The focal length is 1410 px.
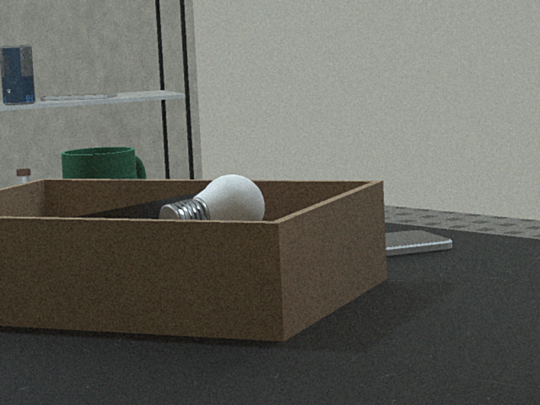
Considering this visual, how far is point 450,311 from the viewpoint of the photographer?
0.942m

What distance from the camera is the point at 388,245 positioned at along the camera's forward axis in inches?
45.74

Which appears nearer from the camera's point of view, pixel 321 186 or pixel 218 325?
pixel 218 325

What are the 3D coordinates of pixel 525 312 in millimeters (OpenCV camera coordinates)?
(168, 73, 929)

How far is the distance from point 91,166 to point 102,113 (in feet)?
14.226

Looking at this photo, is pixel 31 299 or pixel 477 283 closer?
pixel 31 299

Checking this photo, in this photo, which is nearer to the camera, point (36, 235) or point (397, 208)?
point (36, 235)

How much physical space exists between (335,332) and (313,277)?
44 millimetres

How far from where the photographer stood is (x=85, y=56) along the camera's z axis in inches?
216.72

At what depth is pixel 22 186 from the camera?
1.135 meters

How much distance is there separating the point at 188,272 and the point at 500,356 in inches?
8.22

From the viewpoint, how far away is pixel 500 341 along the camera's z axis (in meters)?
0.855

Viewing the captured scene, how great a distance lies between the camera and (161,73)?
316.6cm

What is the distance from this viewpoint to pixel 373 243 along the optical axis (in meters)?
1.034

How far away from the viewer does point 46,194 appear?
3.823 ft

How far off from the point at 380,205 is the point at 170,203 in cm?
17.1

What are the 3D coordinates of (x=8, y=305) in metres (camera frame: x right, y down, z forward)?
(-0.178, 0.070, 0.961)
